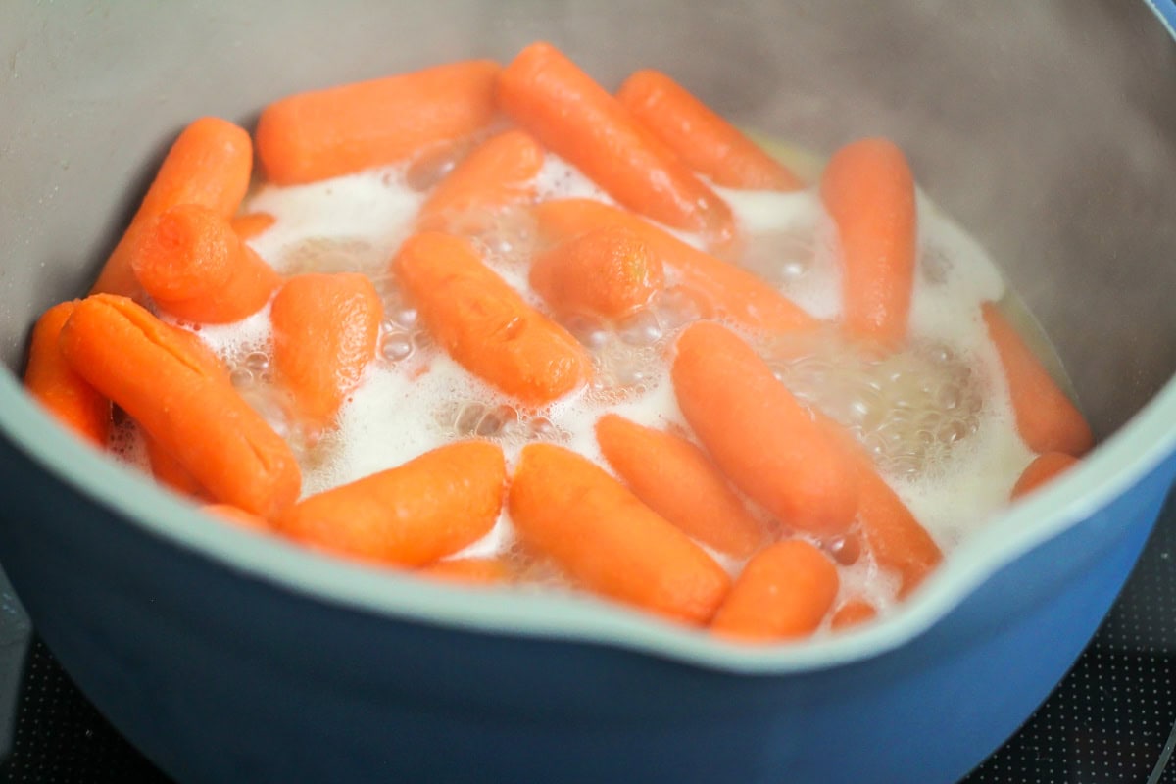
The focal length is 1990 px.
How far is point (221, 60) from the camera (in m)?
0.364
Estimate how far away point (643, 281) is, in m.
0.340
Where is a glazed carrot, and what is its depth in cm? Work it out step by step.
Location: (683, 263)
Edge pixels: (540, 204), (815, 325)
Span in the image = sqrt((815 - 540)^2 + (325 - 204)^2) = 300 px
Actual span ≈ 5.3 cm
Distance from the camera = focal length * actual span / span in the image = 1990 * 5.3 / 300 = 35.2 cm
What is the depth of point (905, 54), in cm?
37.1
